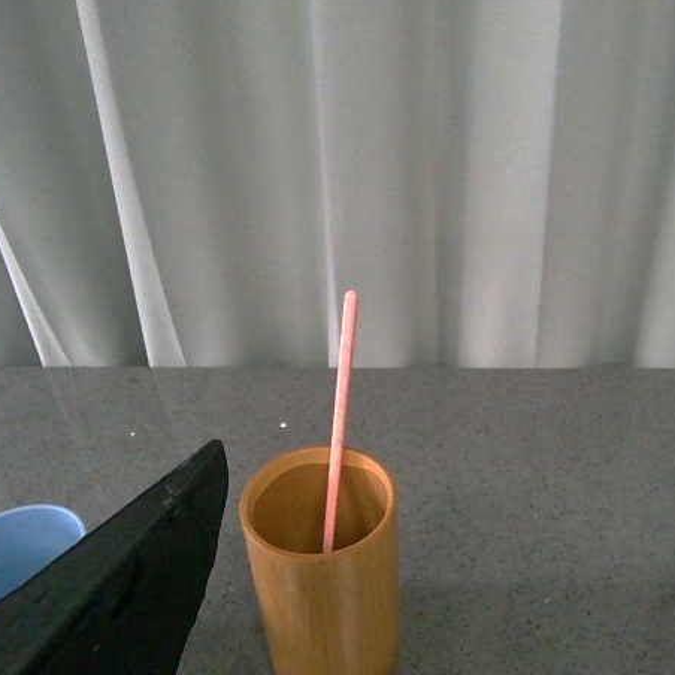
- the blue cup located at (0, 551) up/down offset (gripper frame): Down 20.4 centimeters.
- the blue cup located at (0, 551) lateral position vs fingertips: Left 23.7 centimeters.
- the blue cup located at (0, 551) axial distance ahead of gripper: 14.3 centimeters.
